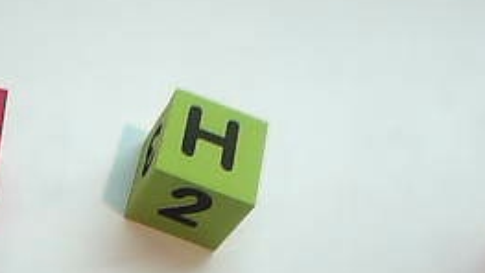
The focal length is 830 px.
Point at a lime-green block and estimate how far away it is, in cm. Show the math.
Position in the image: (198, 174)
Edges: (177, 234), (224, 106)
Size in the image = √((224 - 177)² + (234 - 106)²) = 136 px
Real size ≈ 6.8 cm
Depth = focal length · real size / size in the image = 830 · 6.8 / 136 = 41.5 cm
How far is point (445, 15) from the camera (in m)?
0.601
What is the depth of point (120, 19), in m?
0.500
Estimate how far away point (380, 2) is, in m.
0.587
